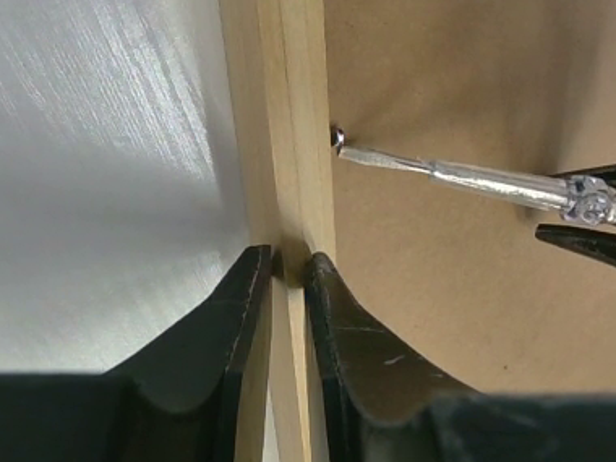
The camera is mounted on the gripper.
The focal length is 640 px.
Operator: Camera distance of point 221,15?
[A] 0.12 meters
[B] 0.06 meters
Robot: [A] 0.12 meters
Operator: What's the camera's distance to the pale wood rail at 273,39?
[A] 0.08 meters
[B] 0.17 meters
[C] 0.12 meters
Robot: [C] 0.12 meters
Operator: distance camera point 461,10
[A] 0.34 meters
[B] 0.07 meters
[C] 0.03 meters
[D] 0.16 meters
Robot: [D] 0.16 meters
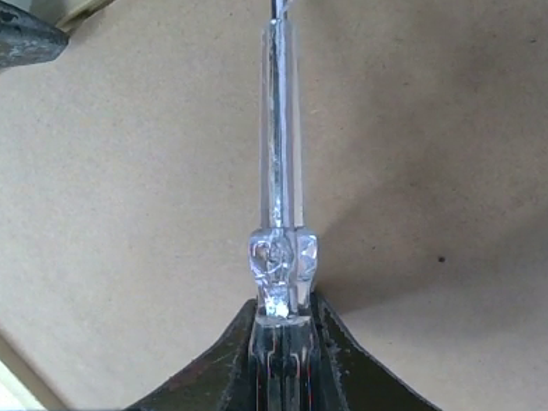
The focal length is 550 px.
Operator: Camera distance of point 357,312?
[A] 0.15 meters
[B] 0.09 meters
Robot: [A] 0.15 meters
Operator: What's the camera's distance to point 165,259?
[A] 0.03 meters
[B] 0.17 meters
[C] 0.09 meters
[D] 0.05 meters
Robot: [B] 0.17 meters
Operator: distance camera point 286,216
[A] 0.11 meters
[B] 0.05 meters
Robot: [A] 0.11 meters
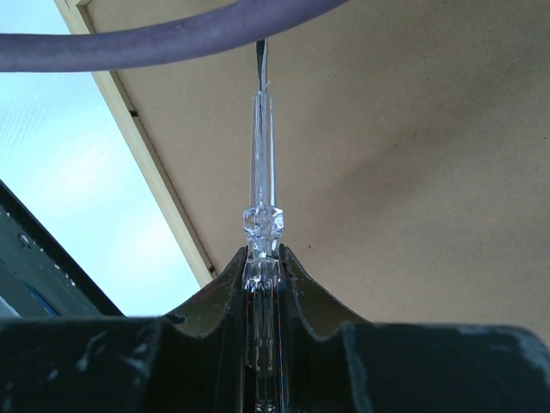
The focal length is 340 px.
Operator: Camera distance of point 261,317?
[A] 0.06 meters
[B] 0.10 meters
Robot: [B] 0.10 meters
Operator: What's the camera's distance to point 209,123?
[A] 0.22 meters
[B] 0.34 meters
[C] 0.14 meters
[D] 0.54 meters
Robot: [A] 0.22 meters
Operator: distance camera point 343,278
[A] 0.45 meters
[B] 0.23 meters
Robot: [B] 0.23 meters
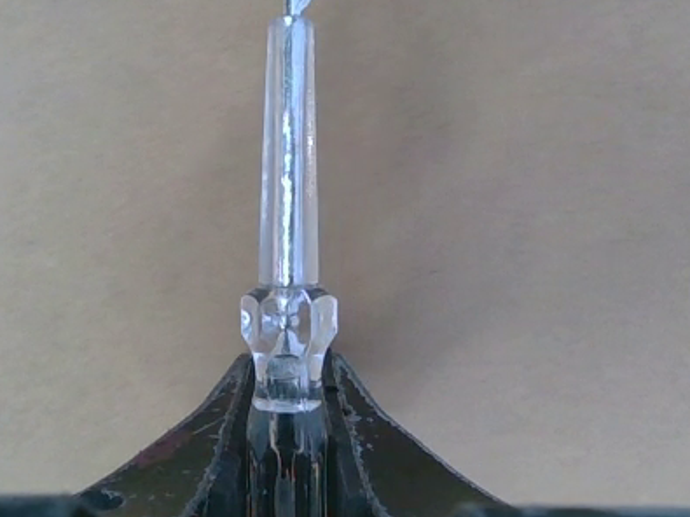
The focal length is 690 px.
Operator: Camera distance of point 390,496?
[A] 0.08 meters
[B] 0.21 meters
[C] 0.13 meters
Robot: [A] 0.08 meters
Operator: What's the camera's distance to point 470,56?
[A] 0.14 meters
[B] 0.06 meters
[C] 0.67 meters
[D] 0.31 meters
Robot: [A] 0.14 meters
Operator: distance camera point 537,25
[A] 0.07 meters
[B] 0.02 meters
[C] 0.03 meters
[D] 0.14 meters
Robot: [D] 0.14 meters
